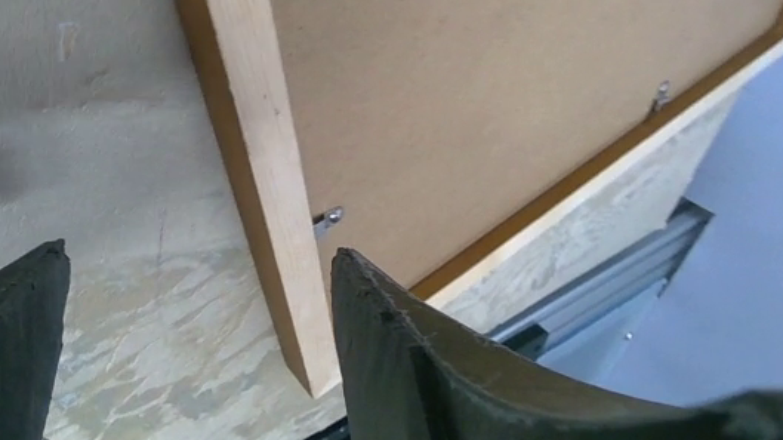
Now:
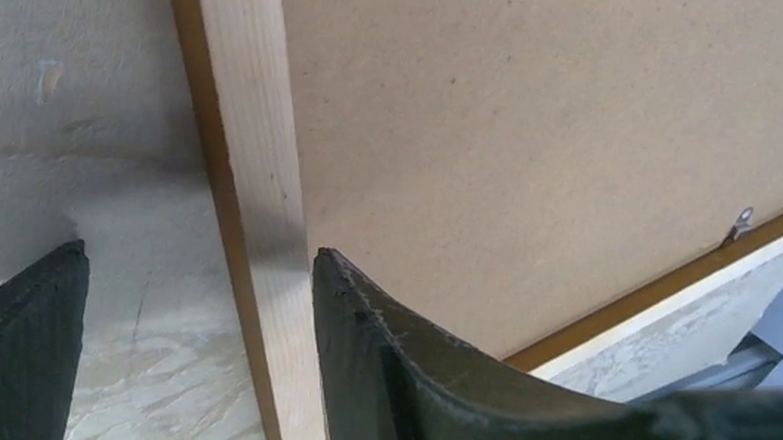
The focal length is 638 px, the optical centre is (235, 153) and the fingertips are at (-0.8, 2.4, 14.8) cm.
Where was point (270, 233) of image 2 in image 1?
[267, 145]
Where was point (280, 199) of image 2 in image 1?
[273, 115]
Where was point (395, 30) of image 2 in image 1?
out of view
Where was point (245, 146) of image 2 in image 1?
[241, 73]
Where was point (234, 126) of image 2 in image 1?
[230, 57]
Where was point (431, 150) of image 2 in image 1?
[390, 63]
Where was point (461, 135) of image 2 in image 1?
[415, 44]
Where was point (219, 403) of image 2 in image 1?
[236, 312]
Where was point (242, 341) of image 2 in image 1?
[249, 253]
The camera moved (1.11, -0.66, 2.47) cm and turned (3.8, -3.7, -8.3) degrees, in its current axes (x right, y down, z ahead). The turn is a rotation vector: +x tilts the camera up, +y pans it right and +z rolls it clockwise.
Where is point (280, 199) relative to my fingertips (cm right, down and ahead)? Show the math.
Same point in image 1: (273, 115)
Lens distortion: small
With the camera's turn undone = (273, 115) rotated by (-3.8, 3.7, 8.3) degrees = (316, 166)
Disparity in x = 316 - 280 = 36 px
Pixels from centre = 316 - 235 = 81 px
Depth = (focal length · move right - pixels from centre · move ahead) / disparity = (638 · 1.11 - 81 · 2.47) / 36 = (708.18 - 200.07) / 36 = 508.11 / 36 = 14.1 cm
Right of the camera = (x - centre x) · depth / focal length = (280 - 235) · 14.1 / 638 = 1.0 cm
Down from the camera = (y - centre y) · depth / focal length = (199 - 153) · 14.1 / 638 = 1.0 cm
Offset = (right, down, depth) - fingertips = (1.0, 1.0, 14.1) - (-0.8, 2.4, 14.8) = (1.8, -1.4, -0.7) cm
Between the fingers? maybe
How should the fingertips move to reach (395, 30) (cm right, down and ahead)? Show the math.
Same point in image 1: out of view, so can't triangulate
Depth ≈ 14.2 cm
Right of the camera = (x - centre x) · depth / focal length = (395 - 235) · 14.2 / 638 = 3.6 cm
Down from the camera = (y - centre y) · depth / focal length = (30 - 153) · 14.2 / 638 = -2.7 cm
Offset = (right, down, depth) - fingertips = (3.6, -2.7, 14.2) - (-0.8, 2.4, 14.8) = (4.4, -5.1, -0.6) cm
Between the fingers? no
